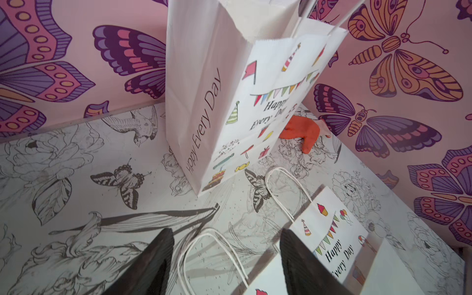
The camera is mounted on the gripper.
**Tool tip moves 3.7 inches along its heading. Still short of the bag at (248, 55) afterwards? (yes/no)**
no

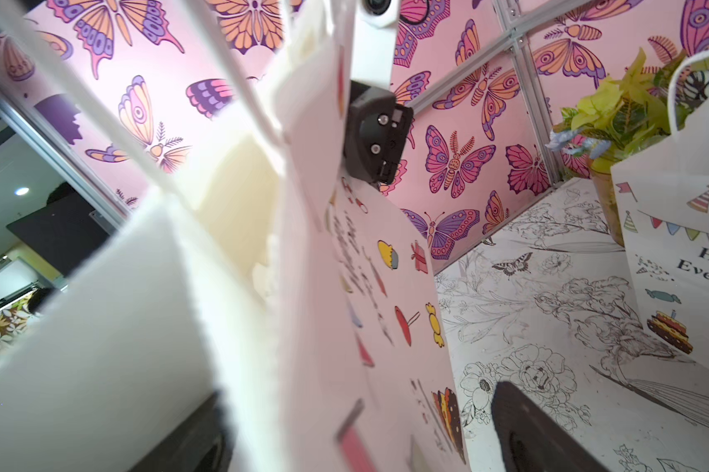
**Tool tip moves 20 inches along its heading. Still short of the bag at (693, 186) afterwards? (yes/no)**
no

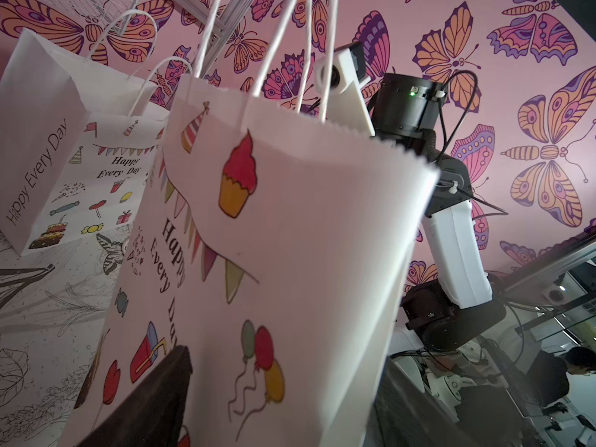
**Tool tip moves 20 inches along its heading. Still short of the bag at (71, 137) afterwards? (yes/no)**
no

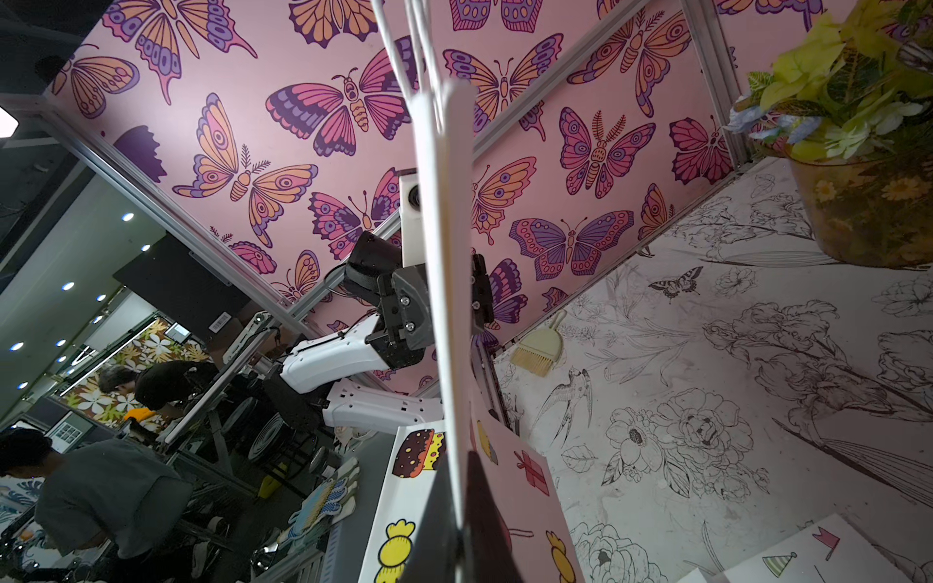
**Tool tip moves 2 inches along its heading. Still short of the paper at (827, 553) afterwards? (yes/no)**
yes

